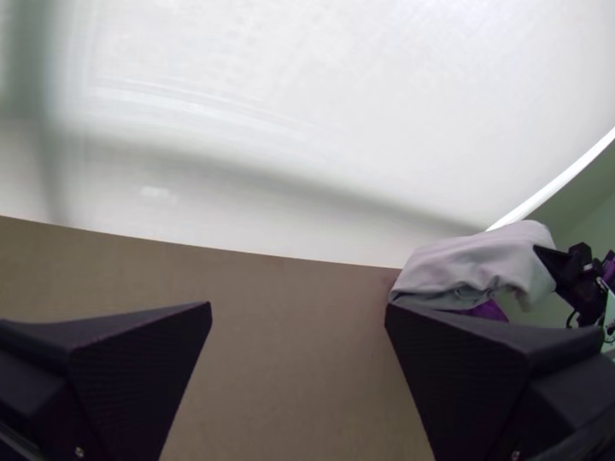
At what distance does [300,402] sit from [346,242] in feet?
1.486

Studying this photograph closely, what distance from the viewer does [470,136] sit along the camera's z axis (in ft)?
1.732

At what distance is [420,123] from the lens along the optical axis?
1.575 feet

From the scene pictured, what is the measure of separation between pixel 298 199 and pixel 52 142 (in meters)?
0.482

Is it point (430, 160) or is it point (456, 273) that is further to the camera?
point (430, 160)

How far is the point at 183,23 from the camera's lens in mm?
260

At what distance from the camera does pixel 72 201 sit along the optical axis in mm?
433

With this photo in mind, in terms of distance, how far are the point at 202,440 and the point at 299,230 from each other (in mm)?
495

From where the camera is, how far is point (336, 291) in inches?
24.62

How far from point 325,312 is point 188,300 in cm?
27.3

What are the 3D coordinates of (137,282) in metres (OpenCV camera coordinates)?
(-0.272, 0.082, 0.413)

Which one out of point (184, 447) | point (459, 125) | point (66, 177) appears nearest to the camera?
point (184, 447)

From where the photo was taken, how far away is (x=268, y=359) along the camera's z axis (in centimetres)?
45.8

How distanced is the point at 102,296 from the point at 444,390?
46.8 centimetres

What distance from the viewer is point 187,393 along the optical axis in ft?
1.160

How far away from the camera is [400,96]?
42.3 centimetres

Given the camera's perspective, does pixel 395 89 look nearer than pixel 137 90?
No

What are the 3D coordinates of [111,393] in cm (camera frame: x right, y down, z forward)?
(-4.3, 3.6, 4.7)

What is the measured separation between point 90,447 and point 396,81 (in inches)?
19.18

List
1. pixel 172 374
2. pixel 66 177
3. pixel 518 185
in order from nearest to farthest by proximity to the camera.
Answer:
1. pixel 172 374
2. pixel 66 177
3. pixel 518 185

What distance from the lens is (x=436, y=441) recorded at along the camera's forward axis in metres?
0.063

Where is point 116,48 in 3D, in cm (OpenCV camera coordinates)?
(-23.2, -22.7, 25.3)
